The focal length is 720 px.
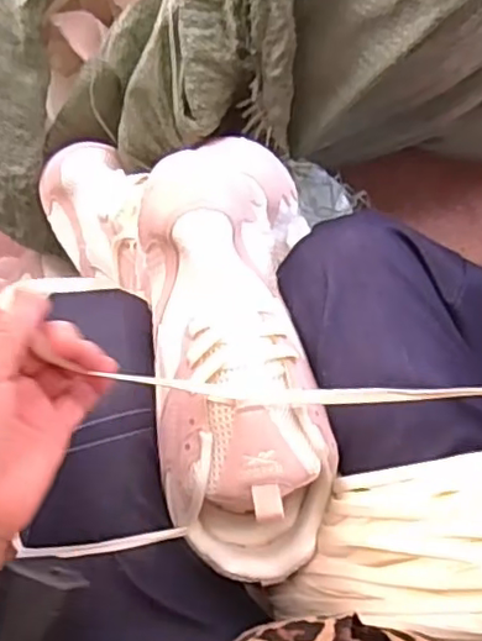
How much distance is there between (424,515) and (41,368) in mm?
224

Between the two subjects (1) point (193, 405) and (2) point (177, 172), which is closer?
(1) point (193, 405)

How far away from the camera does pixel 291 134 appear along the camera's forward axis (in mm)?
591

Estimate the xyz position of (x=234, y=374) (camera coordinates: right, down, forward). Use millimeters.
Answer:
(-4, 32, 412)

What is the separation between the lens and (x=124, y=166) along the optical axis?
0.607 m

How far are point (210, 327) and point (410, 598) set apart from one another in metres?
0.188

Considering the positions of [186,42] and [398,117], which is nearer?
[186,42]

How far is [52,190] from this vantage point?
0.638 m

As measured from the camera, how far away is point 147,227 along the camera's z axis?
447mm

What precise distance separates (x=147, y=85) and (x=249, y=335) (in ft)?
0.811

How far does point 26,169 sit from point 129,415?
0.301 metres

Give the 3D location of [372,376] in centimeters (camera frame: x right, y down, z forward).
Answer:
(7.7, 3.3, 42.2)

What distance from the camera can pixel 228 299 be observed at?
16.65 inches

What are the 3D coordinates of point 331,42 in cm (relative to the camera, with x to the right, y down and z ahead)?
(6.5, -19.7, 53.1)

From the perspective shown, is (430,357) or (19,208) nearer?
(430,357)

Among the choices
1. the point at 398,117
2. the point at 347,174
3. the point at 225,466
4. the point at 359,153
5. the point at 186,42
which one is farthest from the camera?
the point at 347,174

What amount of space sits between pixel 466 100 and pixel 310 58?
180mm

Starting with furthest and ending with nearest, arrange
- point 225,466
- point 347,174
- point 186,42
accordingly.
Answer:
point 347,174
point 186,42
point 225,466

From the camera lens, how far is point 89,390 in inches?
15.02

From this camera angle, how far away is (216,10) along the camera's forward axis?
0.519 m

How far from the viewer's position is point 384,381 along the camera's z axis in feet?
1.378

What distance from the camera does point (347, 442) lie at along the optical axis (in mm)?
429

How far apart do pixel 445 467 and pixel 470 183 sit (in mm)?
585
